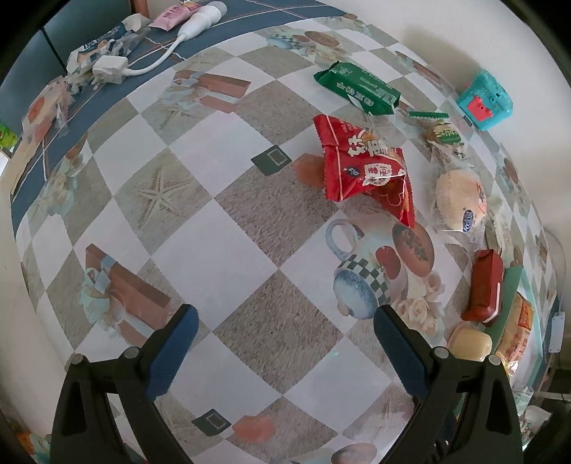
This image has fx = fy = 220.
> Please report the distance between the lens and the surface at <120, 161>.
I'd estimate 0.142 m.
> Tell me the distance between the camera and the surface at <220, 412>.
0.120 m, roughly.
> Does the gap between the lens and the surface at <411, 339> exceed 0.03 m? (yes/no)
Yes.
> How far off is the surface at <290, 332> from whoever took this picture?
Close to 0.138 m.
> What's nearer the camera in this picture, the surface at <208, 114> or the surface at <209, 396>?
Closer: the surface at <209, 396>
